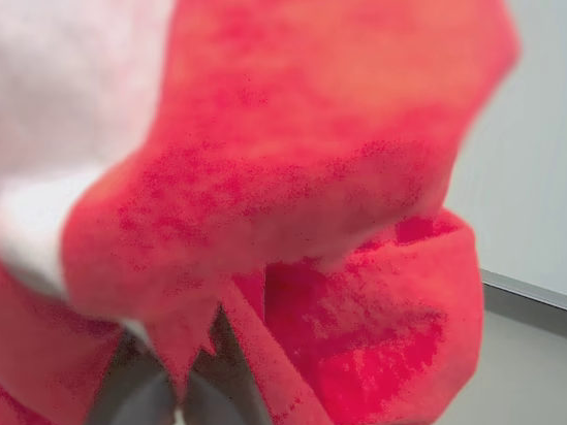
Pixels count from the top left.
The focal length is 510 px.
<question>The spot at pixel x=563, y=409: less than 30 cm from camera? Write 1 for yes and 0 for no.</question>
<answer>0</answer>
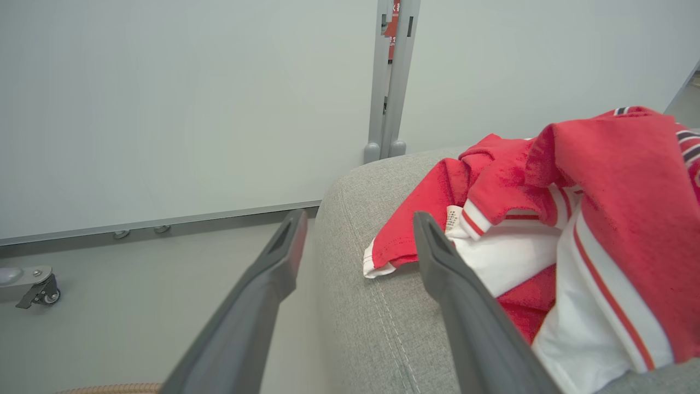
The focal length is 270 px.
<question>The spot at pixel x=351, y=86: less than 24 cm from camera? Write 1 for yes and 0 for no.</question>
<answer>0</answer>
